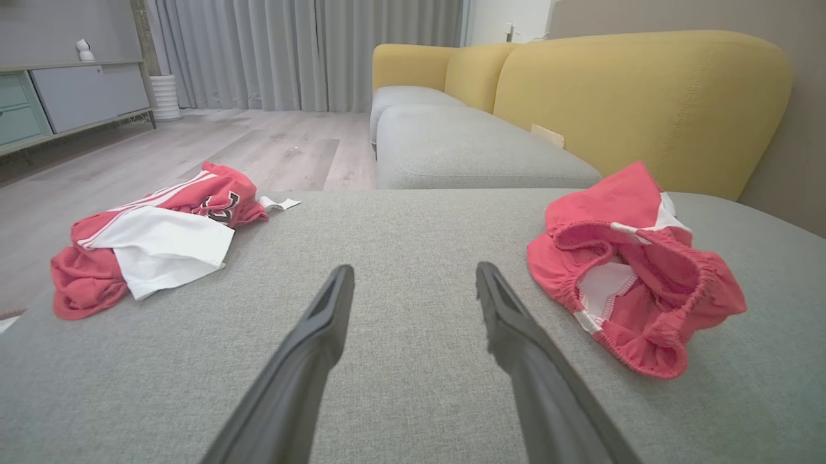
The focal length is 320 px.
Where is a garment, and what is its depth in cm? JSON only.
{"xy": [633, 283], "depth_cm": 25.2}
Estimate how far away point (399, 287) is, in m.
0.286
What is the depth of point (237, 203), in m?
0.342
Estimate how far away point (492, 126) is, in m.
1.102
